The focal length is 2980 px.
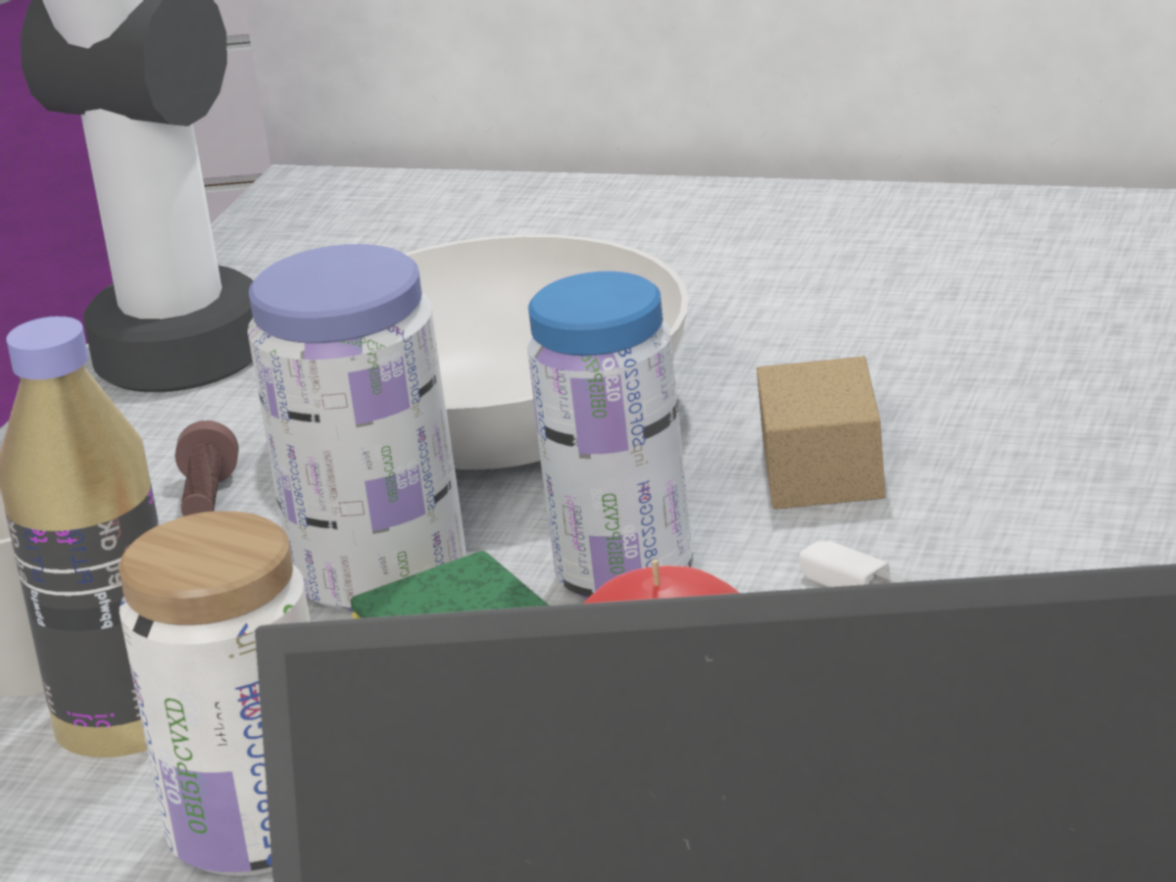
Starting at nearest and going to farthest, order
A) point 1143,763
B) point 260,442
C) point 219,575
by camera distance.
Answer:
point 1143,763 < point 219,575 < point 260,442

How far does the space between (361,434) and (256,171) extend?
5.126ft

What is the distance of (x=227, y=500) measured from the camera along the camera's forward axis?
4.690 feet

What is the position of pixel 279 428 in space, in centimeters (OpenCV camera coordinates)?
(-13.3, -0.5, 128.6)

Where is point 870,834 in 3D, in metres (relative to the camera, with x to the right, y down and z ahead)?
(0.086, 0.120, 0.907)

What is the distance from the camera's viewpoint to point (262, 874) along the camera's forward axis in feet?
3.77

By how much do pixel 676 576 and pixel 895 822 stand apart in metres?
0.27

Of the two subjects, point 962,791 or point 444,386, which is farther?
point 444,386

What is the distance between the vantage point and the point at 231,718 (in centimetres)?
111.0

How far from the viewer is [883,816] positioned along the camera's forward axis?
2.974 ft

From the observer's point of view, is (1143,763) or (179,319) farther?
(179,319)

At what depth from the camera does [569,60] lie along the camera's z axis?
1745mm

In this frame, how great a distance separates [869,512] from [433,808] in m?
0.48

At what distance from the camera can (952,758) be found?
2.968 feet

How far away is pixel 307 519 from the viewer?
4.267 ft

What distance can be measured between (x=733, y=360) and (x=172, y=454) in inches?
11.22

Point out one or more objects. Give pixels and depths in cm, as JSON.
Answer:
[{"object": "jar", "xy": [608, 428], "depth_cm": 125.7}]

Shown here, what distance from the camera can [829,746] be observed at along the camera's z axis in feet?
2.98
